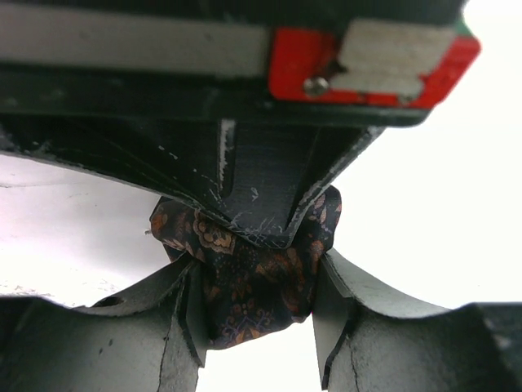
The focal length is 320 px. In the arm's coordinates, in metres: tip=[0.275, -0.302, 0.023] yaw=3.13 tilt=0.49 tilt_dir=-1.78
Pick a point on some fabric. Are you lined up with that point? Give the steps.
Fabric: pixel (258, 289)
Where the gripper would land: (262, 237)
Gap right in the image: about -0.005 m
Gap up in the image: about 0.004 m
Image right, in the arm's axes = (cos(yaw), sin(yaw)) = (cos(3.13), sin(3.13)) = (-1.000, 0.012)
Image up, in the arm's axes = (-sin(yaw), cos(yaw)) = (-0.012, -1.000)
Move = gap right * image right + gap up * image up = -0.005 * (-1.000, 0.012) + 0.004 * (-0.012, -1.000) = (0.005, -0.004) m
Goal = tip + move = (0.275, -0.302) + (0.005, -0.004) = (0.280, -0.306) m
Distance to move = sqrt(0.005^2 + (-0.004)^2) = 0.006 m
Lined up (within 0.02 m)? 0.006 < 0.02, so yes
